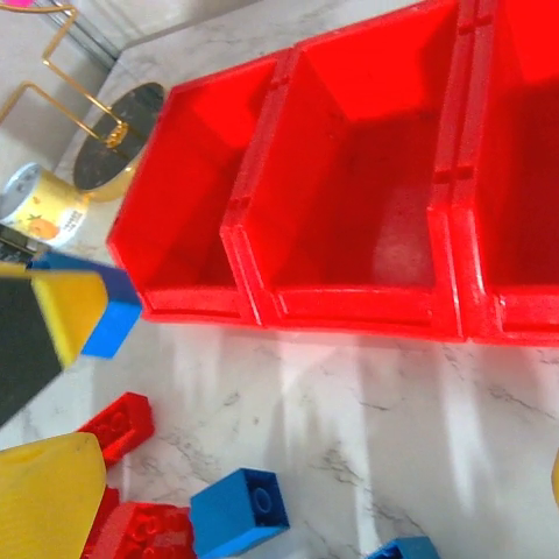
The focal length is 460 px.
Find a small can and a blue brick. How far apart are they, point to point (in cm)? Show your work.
Small can: at (42, 206), depth ≈ 48.6 cm
Blue brick: at (239, 511), depth ≈ 23.1 cm
Offset in the image plane ≈ 32.6 cm
Depth offset = 48.6 - 23.1 = 25.5 cm
Straight-line distance = sqrt(offset in the image plane^2 + depth offset^2) = sqrt(32.6^2 + 25.5^2) = 41.4 cm
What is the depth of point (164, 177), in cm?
34.5
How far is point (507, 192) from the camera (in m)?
0.226
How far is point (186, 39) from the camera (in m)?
0.588
